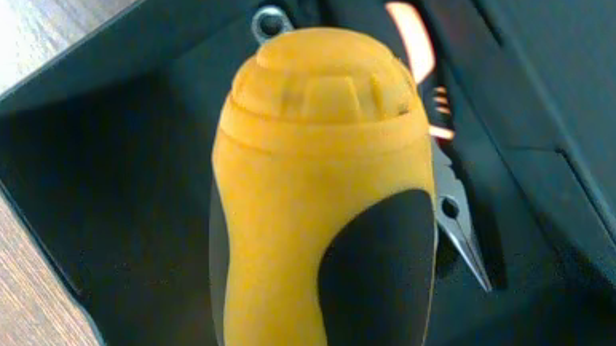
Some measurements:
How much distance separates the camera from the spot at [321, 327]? 2.6 in.
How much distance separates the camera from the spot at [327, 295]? 2.5 in.
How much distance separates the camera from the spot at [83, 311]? 7.8 in.
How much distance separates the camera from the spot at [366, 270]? 2.5 in.
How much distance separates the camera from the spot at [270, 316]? 2.6 in.
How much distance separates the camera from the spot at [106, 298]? 8.2 in.
